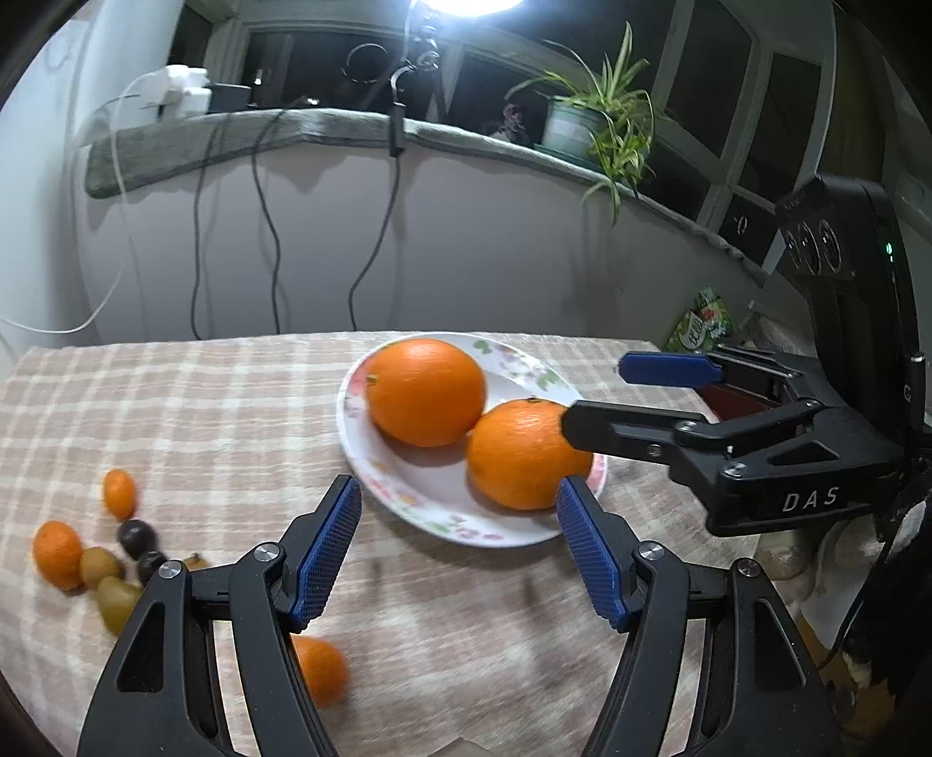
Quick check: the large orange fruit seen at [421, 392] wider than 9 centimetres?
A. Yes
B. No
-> B
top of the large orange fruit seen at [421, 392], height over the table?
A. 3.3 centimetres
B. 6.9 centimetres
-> B
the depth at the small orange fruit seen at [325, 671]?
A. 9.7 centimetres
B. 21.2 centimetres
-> A
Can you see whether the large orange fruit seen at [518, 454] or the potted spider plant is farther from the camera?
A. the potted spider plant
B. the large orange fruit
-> A
